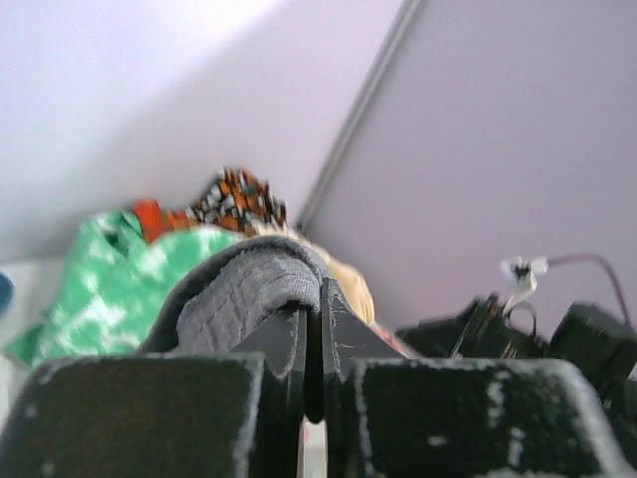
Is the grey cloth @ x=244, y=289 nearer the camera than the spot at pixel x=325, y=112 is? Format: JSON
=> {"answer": true}
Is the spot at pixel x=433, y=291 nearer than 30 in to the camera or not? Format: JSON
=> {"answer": false}
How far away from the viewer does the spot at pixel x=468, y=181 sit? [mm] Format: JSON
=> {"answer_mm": 823}
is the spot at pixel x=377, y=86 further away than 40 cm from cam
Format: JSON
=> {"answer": true}
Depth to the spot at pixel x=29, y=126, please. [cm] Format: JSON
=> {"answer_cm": 52.5}
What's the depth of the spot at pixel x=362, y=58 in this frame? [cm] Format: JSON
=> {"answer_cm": 87.2}
